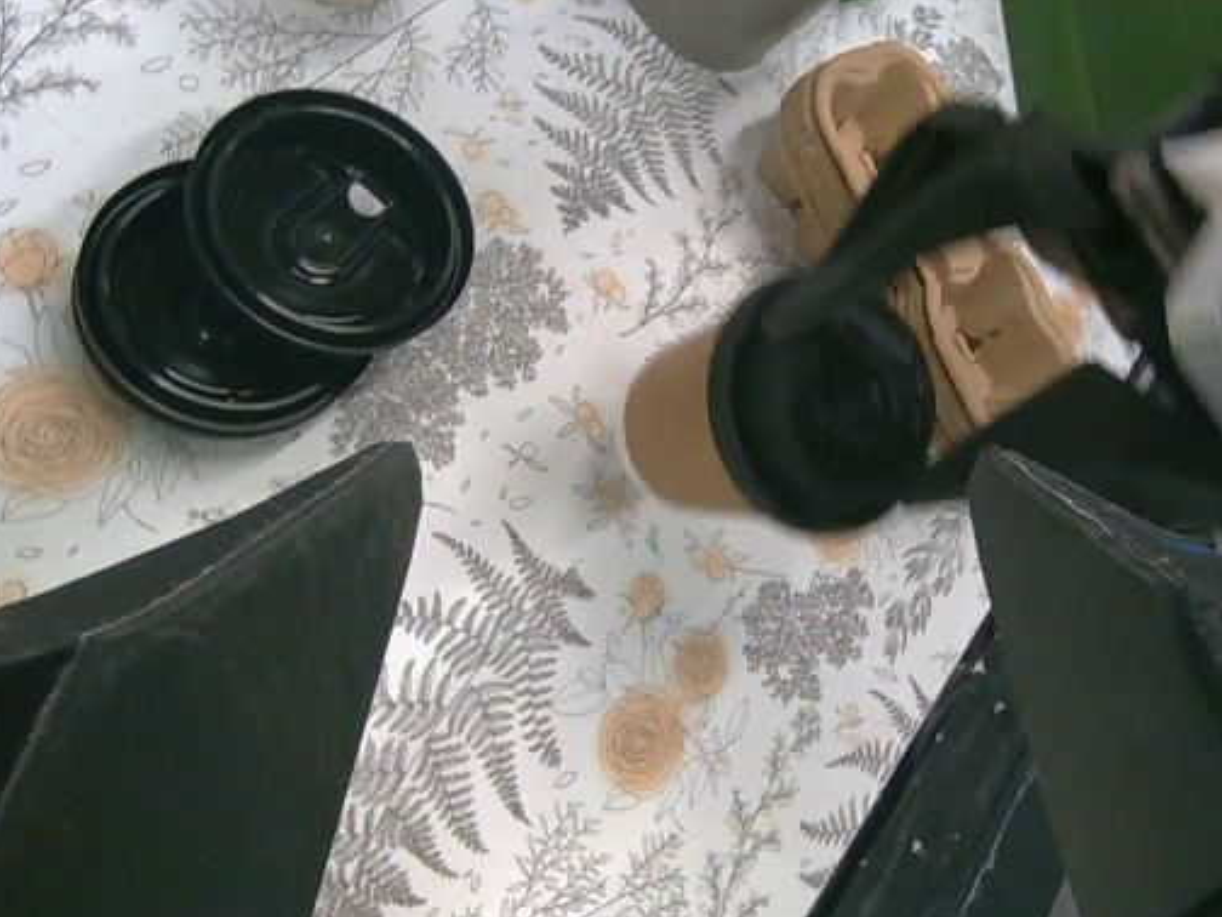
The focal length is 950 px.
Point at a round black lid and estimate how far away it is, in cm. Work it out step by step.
Location: (330, 224)
Opposite edges: (225, 116), (432, 324)
Span in the image = sqrt((432 - 225)^2 + (324 - 116)^2) = 293 px
True span: about 8.8 cm
Depth = focal length * true span / span in the image = 950 * 8.8 / 293 = 28.5 cm
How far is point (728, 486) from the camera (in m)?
0.308
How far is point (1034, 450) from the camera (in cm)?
27.5
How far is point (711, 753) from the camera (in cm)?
39.9
